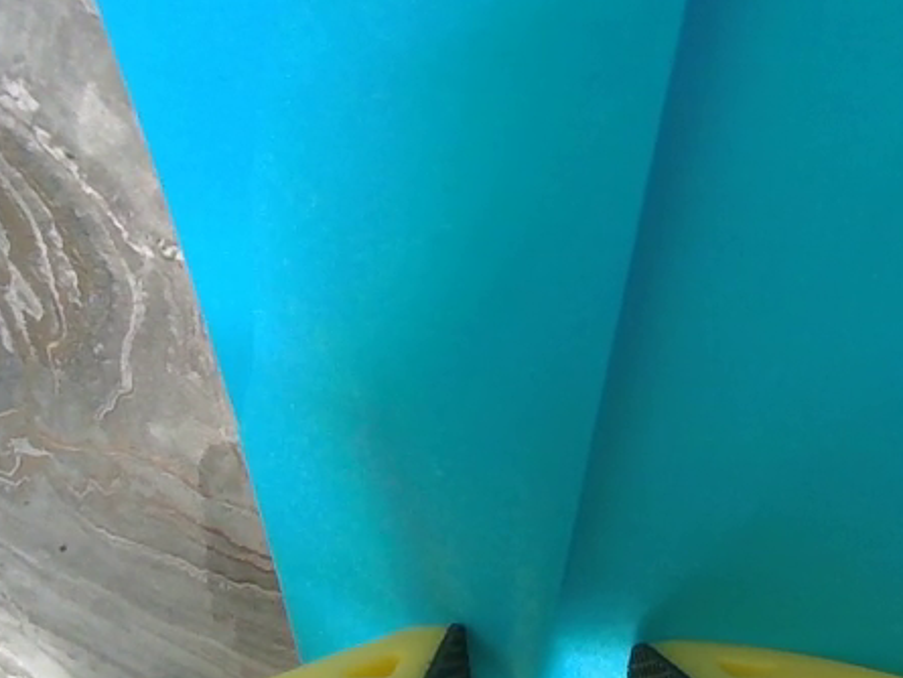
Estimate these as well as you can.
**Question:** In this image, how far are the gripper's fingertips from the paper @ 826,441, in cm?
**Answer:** 4.3

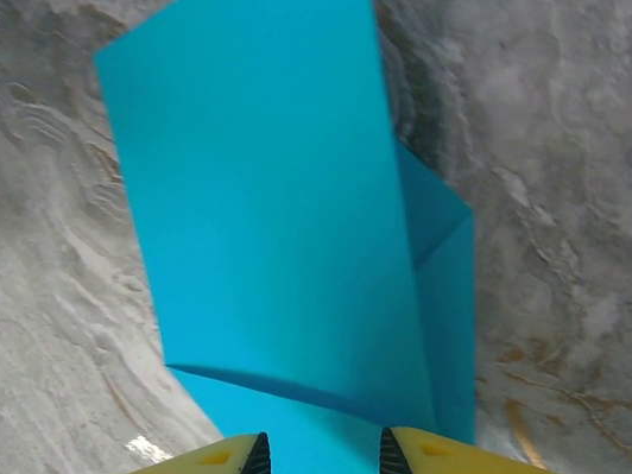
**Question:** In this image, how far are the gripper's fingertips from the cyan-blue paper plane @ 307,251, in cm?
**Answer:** 4.2

